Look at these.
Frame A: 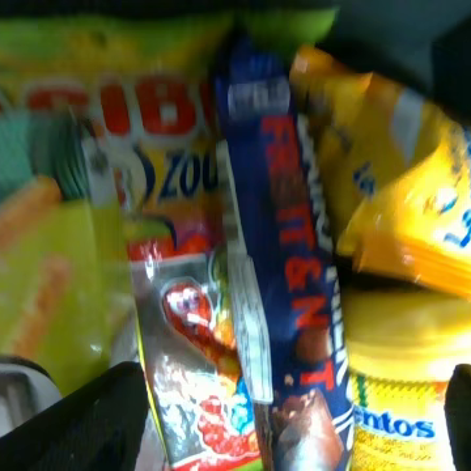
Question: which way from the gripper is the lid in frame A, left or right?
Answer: Right.

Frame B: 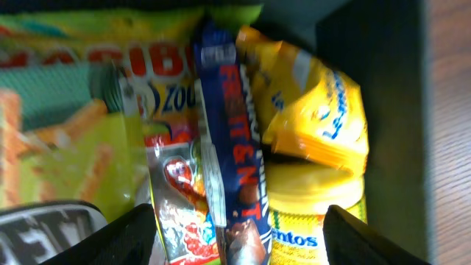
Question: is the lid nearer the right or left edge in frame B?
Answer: Right.

